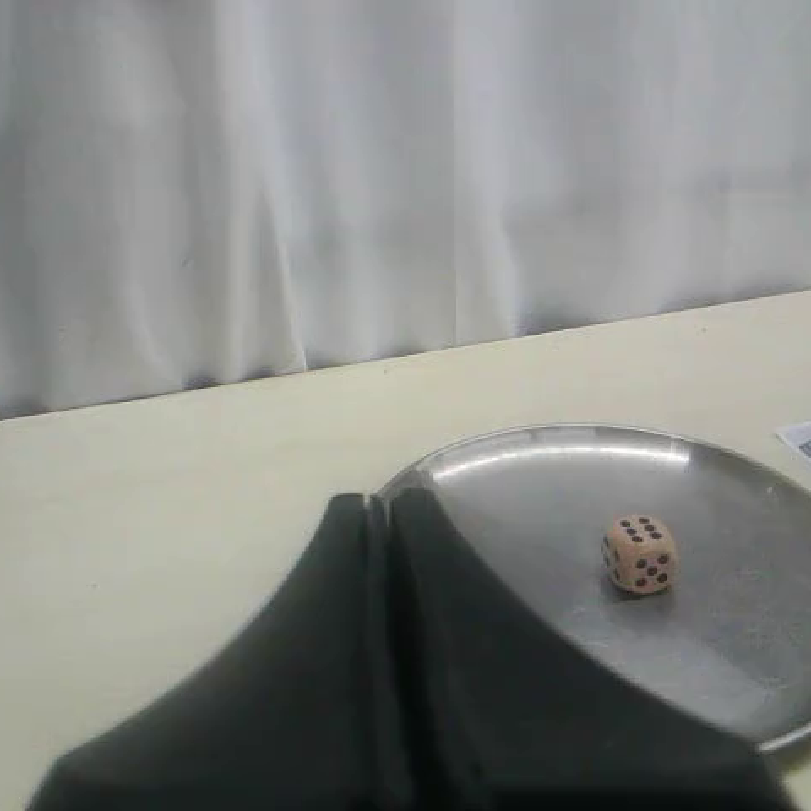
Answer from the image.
the die est. width (centimetres): 3.2
dist the round metal plate at column 789, row 634 to the table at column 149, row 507 (centimetres): 36.7
